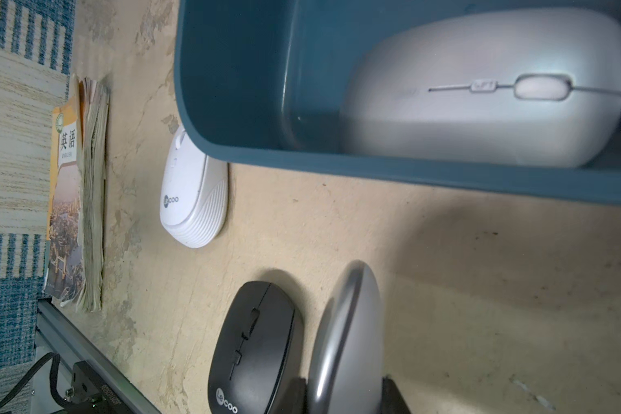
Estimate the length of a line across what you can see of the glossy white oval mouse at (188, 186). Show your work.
Physical size ~ 5.0 cm
Opposite edges: (162, 183), (227, 192)
Size in pixels = sqrt((227 - 162)**2 + (192 - 183)**2) = 66 px
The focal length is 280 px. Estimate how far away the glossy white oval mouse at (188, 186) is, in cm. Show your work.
Depth = focal length * physical size / size in pixels = 280 * 5.0 / 66 = 21.2 cm
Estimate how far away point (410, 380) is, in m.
0.14
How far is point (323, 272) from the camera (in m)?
0.17
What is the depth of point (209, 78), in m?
0.14
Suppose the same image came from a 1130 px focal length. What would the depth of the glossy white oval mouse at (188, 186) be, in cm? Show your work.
Depth = focal length * physical size / size in pixels = 1130 * 5.0 / 66 = 85.6 cm
